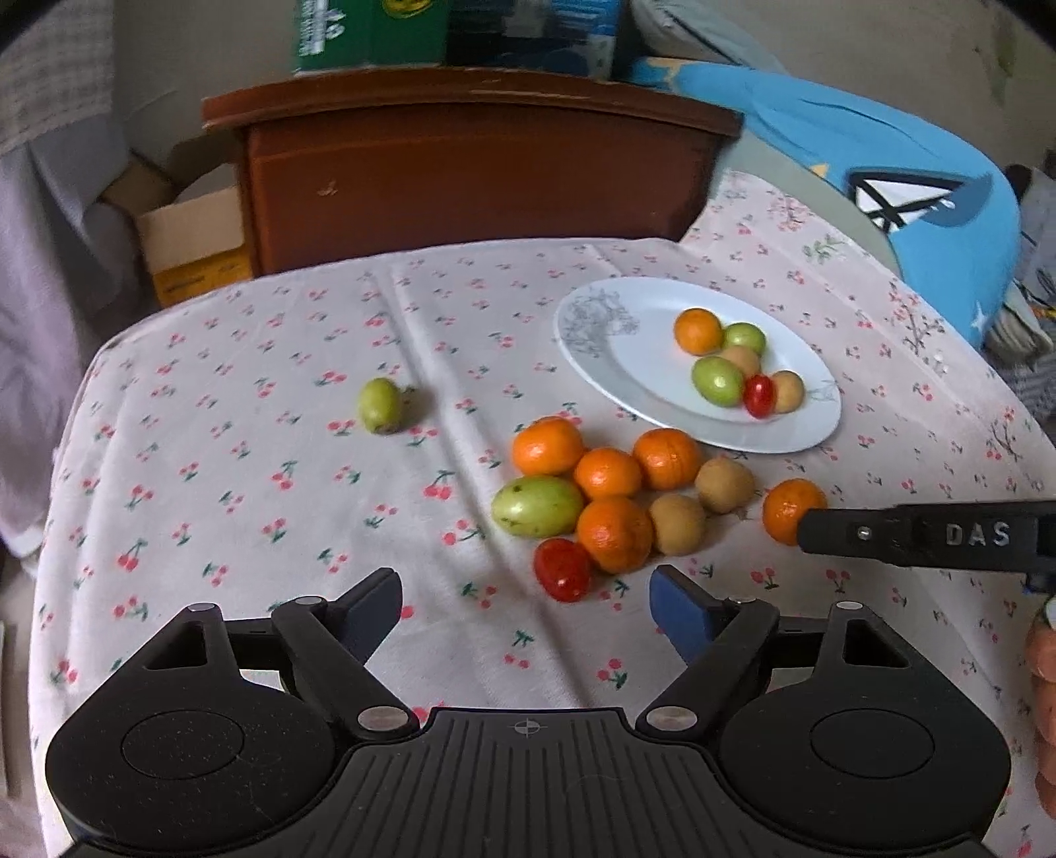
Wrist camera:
With the gripper opened to 7 cm, will the orange located at (614,528) fit between the fingers?
Answer: Yes.
Before I do anything, I need to know how wide the red fruit located at (562,564) is. Measure in cm.
Answer: Somewhere near 2 cm.
camera to the orange located at (614,528) distance pls
Measure in cm.
Answer: 19 cm, roughly.
